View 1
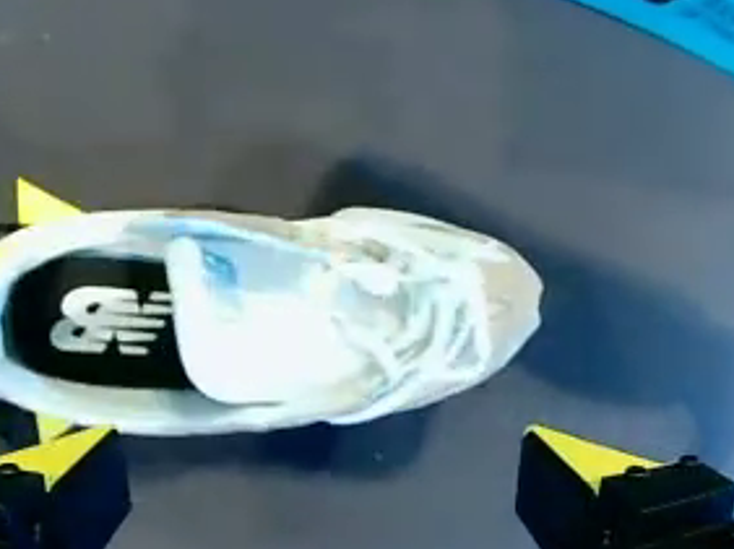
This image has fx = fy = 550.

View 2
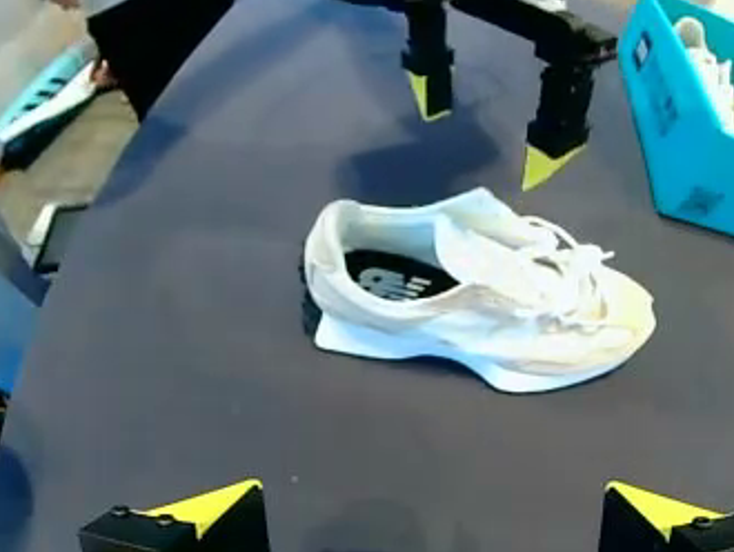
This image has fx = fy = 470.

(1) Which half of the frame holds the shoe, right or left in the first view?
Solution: left
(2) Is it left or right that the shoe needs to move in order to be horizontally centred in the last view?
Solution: left
